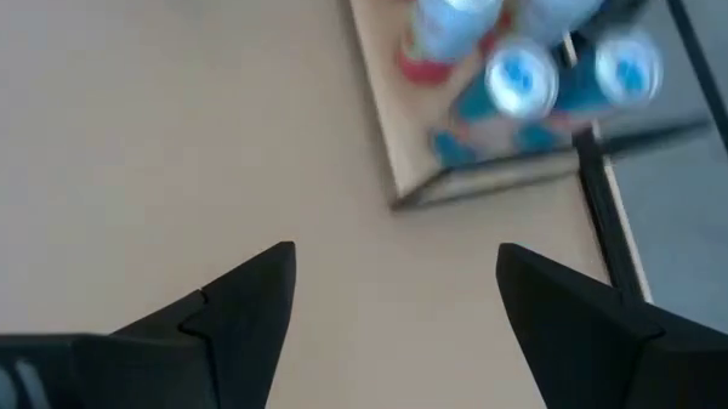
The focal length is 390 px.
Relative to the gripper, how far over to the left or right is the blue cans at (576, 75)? right: 0.147 m
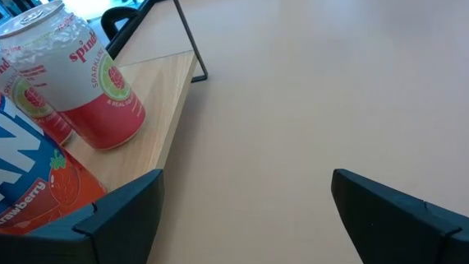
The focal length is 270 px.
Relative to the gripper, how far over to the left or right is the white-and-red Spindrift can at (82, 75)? left: 0.121 m
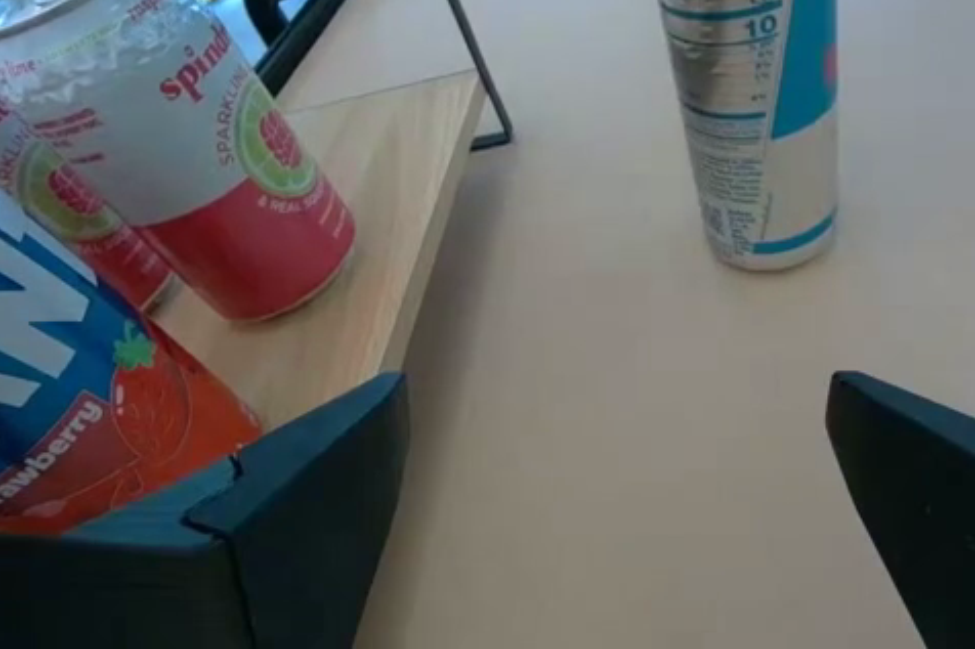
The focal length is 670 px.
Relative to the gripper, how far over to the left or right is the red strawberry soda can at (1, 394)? left: 0.129 m
